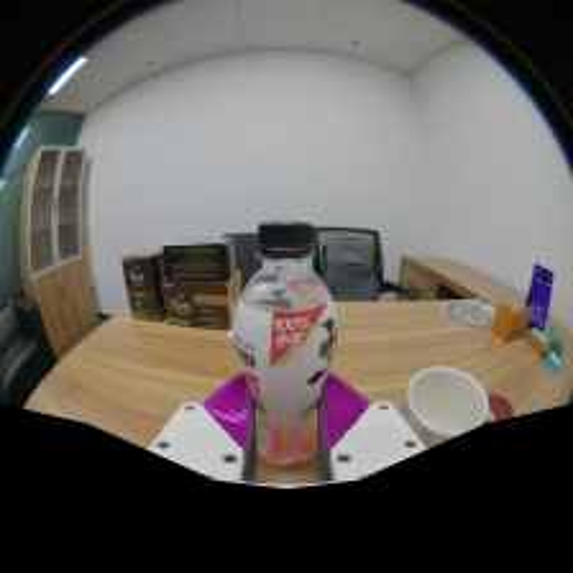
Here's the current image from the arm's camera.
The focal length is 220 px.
If you measured straight from the bottle at (285, 359) to pixel (436, 231) with a ruler, what would you get?
=> That's roughly 187 centimetres.
What's the depth of the white paper cup in this frame?
=> I'd say 16 centimetres.
